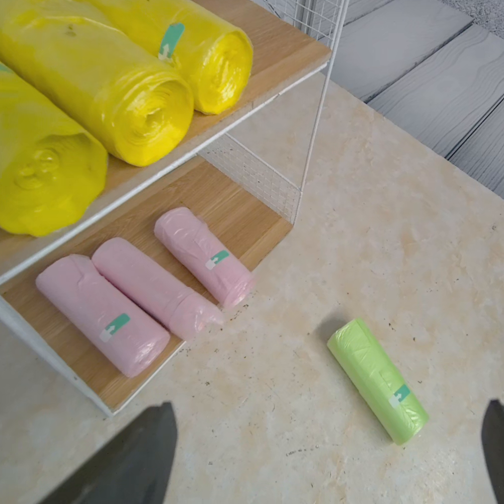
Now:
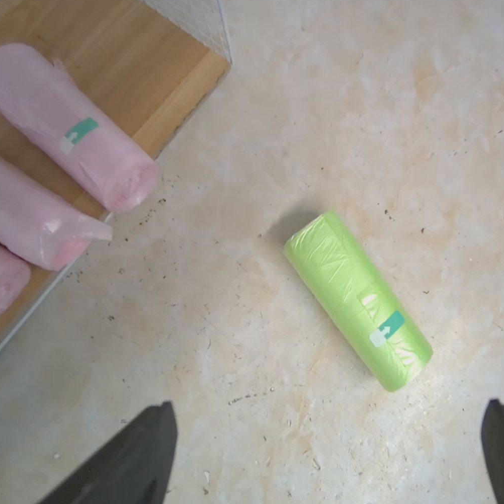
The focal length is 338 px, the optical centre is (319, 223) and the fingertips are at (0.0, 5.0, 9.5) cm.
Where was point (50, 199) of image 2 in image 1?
[198, 295]
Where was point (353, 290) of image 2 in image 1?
[376, 368]
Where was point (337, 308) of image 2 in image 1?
[365, 382]
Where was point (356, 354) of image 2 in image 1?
[376, 419]
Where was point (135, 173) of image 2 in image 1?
[244, 284]
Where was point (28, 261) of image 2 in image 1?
[174, 333]
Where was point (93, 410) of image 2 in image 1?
[190, 453]
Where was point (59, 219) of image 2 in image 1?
[204, 306]
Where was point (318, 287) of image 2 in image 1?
[352, 367]
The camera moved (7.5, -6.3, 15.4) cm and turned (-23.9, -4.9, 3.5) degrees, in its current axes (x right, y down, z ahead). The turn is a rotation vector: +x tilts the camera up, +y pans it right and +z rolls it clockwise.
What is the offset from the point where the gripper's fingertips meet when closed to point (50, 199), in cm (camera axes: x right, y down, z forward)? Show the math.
In image 1: (198, 295)
Lens distortion: small
Corrected for the turn = (198, 295) rotated by (23.9, 4.9, -3.5) degrees = (231, 158)
Disparity in x = 231 - 50 = 181 px
Pixels from centre = 231 - 319 = -88 px
Depth = (focal length × move right - pixels from centre × move ahead) / disparity = (338 × 7.5 - (-88) × 15.4) / 181 = (2535 - (-1355.2)) / 181 = 3890.2 / 181 = 21.5 cm
Right of the camera = (x - centre x) × depth / focal length = (50 - 319) × 21.5 / 338 = -17.1 cm
Down from the camera = (y - centre y) × depth / focal length = (199 - 223) × 21.5 / 338 = -1.5 cm
From the fingertips = (right, down, depth) - fingertips = (-17.1, -1.5, 21.5) - (0.0, 5.0, 9.5) = (-17.1, -6.5, 12.0) cm
If I closed now, would that point be between the fingertips? no
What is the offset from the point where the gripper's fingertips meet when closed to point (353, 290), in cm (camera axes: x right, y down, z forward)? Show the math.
In image 1: (376, 368)
Lens distortion: small, but non-square pixels can throw off triangulation
Estimated depth ≈ 24.1 cm
Right of the camera ≈ 2.5 cm
Down from the camera ≈ 4.4 cm
From the fingertips = (right, down, depth) - fingertips = (2.5, 4.4, 24.1) - (0.0, 5.0, 9.5) = (2.5, -0.6, 14.6) cm
If I closed now, would that point be between the fingertips? no
